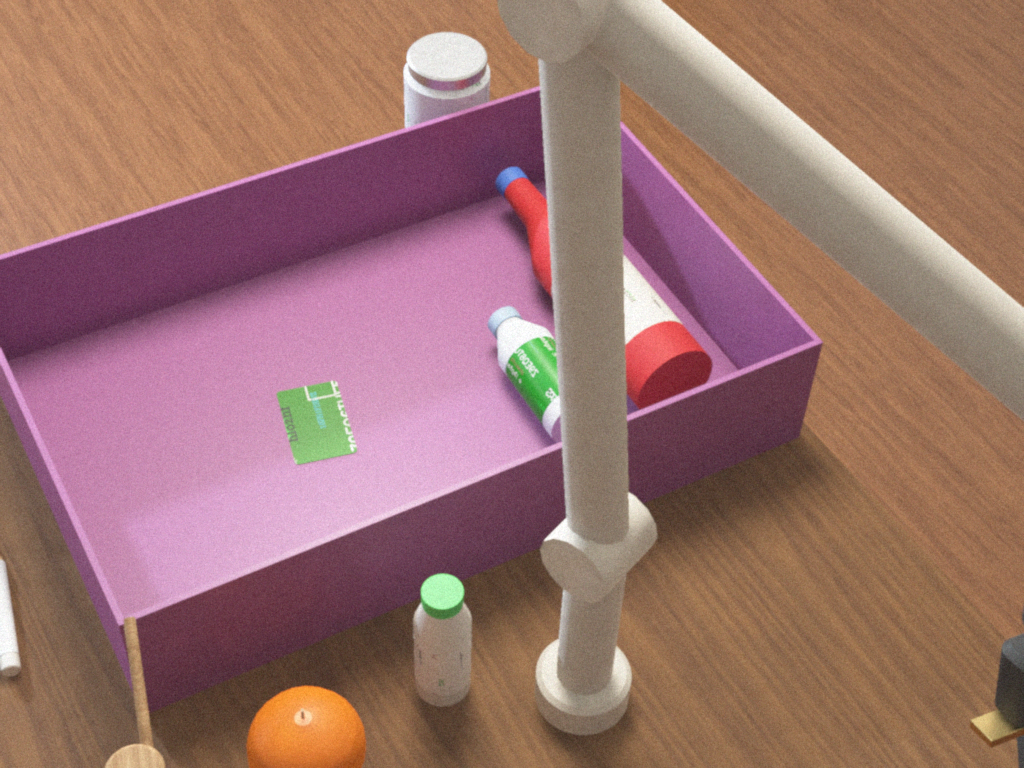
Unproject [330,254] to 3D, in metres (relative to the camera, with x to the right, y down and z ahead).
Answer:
(-0.174, -0.124, 1.548)

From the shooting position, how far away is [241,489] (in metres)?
1.353

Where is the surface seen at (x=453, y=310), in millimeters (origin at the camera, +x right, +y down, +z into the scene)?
(-54, -68, 1502)

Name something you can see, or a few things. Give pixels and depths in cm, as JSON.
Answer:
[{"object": "bottle", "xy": [529, 365], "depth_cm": 139.3}]

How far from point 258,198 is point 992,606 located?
4.171 ft

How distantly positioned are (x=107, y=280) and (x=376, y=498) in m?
0.320

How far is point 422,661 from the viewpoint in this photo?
118.7 centimetres

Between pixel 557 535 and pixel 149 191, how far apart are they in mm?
1860

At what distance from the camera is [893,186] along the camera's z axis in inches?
111.15

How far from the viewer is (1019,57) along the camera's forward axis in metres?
3.089

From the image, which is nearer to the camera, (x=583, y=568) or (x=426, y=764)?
(x=583, y=568)

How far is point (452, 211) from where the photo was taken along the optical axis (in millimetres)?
1594

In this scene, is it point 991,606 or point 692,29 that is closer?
point 692,29

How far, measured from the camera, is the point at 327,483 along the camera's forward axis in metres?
1.360

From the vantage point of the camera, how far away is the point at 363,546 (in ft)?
3.940

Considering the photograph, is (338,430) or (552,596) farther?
(338,430)

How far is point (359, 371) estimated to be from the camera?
4.747 feet

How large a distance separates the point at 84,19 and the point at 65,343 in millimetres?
1797
